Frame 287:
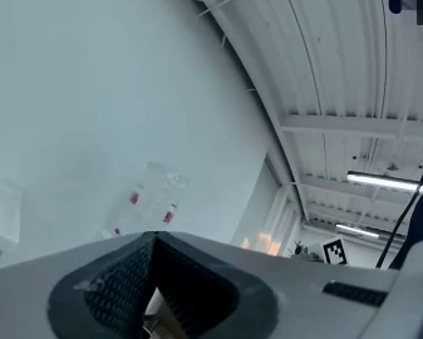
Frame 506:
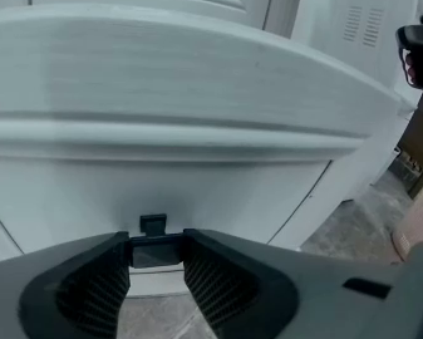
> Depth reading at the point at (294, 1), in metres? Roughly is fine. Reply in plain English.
Depth: 0.2 m.
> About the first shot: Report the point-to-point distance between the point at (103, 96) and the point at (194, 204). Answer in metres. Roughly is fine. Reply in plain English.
roughly 1.2 m
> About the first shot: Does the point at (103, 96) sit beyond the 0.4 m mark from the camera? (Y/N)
Y.
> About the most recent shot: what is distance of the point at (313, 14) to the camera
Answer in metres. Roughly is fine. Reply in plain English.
The camera is 0.6 m from the point at (313, 14).
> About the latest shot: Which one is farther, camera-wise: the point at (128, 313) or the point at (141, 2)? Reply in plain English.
The more distant is the point at (128, 313).
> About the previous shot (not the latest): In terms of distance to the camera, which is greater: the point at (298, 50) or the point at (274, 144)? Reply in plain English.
Farther: the point at (274, 144)
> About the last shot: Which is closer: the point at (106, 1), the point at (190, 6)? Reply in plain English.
The point at (106, 1) is nearer.
